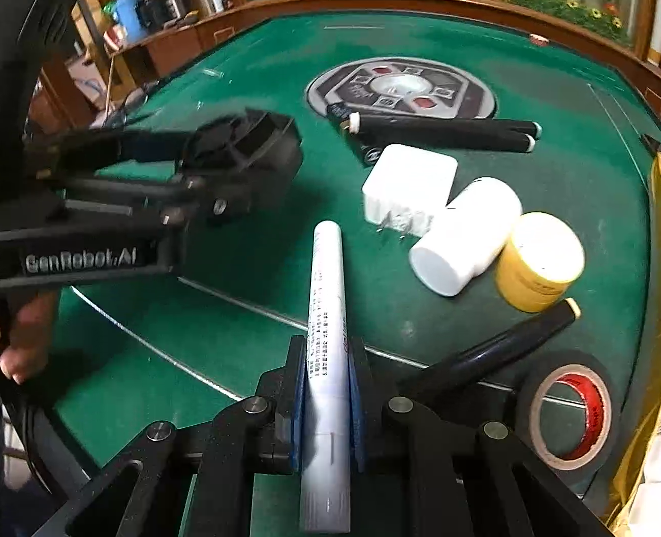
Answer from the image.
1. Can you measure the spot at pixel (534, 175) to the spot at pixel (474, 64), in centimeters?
22.3 cm or so.
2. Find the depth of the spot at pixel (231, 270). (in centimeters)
17.4 cm, roughly.
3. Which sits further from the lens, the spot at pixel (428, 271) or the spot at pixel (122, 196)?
The spot at pixel (428, 271) is further.
